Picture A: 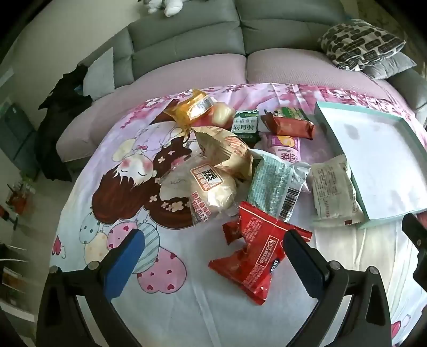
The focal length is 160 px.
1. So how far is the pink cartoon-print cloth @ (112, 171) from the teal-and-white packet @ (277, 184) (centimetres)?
30.0
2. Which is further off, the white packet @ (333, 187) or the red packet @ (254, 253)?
white packet
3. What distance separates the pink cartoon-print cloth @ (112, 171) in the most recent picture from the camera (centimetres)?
28.6
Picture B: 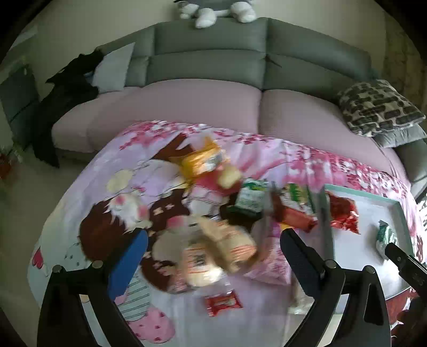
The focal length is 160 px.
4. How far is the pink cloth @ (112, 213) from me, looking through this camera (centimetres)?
24.9
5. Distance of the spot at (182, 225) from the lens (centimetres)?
24.5
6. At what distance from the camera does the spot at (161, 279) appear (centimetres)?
18.9
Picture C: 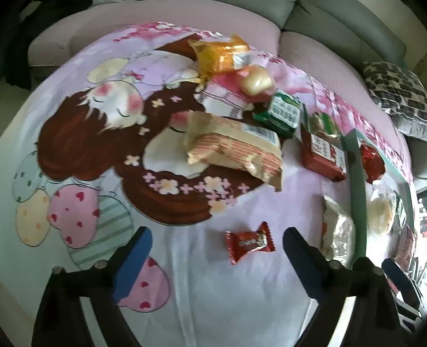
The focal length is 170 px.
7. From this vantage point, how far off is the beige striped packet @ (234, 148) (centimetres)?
13.7
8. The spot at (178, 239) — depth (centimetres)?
13.2
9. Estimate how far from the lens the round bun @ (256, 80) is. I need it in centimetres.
20.4
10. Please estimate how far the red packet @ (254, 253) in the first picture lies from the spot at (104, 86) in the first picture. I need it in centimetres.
133.5
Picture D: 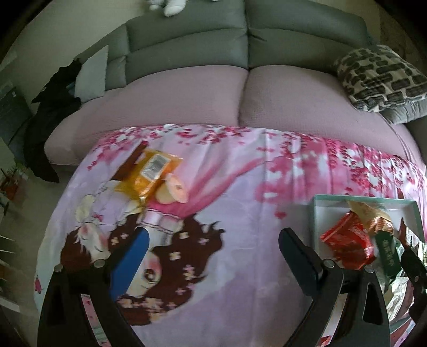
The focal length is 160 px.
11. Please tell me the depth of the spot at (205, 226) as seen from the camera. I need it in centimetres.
21.8
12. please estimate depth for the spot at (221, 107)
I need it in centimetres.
42.2
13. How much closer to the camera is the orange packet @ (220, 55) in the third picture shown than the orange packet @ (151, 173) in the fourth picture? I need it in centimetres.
4.9
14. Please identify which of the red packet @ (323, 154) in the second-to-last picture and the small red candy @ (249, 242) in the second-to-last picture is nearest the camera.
small red candy
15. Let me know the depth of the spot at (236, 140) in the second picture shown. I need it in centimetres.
37.9
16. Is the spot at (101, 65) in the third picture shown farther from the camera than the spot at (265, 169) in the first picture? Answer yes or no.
Yes.
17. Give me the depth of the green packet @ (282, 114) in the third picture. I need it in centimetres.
18.6
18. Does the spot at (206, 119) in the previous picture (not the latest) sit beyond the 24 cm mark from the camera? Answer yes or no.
No.
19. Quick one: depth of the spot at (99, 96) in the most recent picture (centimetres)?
78.7
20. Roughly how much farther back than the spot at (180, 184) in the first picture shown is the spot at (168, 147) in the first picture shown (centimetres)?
4.7
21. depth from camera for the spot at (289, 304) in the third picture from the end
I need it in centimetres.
15.9
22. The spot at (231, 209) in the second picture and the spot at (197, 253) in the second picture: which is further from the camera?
spot at (231, 209) in the second picture
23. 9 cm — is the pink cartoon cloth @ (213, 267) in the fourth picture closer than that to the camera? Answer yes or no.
No.
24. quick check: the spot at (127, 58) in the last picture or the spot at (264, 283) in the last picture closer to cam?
spot at (264, 283) in the last picture
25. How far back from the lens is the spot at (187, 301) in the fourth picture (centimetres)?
16.4
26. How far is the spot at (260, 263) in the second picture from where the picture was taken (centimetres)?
18.0
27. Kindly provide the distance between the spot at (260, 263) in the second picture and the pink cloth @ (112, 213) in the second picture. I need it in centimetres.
25.1
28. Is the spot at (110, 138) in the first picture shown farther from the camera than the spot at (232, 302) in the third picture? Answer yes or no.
Yes.
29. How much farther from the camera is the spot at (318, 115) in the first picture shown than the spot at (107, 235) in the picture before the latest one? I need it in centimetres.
10.9
